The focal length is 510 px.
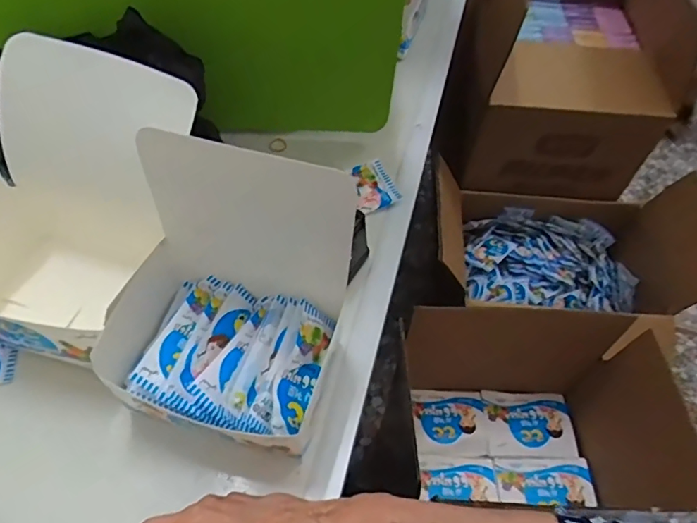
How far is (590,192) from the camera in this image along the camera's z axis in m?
1.061

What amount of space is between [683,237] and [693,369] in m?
0.394

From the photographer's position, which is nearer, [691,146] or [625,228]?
[625,228]

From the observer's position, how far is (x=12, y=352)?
1.378ft

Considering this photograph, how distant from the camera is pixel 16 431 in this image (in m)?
0.388

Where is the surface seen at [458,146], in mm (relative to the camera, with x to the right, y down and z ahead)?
(224, -234, 1034)

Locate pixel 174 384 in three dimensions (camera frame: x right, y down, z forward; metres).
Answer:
(-0.123, 0.087, 0.358)

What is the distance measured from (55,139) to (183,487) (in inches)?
11.08

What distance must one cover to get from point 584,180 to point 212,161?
3.036 feet

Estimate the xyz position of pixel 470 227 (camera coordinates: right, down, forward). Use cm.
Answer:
(26.0, -7.3, 108.0)

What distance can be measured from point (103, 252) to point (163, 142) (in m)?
0.189

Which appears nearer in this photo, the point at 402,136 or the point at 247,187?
the point at 247,187

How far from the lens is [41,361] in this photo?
16.46 inches

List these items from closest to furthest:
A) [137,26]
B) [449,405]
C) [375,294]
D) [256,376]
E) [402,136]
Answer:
[256,376] < [137,26] < [375,294] < [402,136] < [449,405]

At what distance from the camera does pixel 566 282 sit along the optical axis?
101.5 centimetres

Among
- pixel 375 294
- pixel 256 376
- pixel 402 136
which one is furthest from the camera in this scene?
pixel 402 136

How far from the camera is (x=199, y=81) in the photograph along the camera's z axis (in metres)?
0.417

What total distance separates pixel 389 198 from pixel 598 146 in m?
0.612

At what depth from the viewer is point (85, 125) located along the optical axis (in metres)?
0.390

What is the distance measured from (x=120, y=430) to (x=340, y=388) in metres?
0.172

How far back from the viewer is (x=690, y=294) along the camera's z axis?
962 millimetres

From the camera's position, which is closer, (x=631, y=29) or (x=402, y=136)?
(x=402, y=136)

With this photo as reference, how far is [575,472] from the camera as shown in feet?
2.536
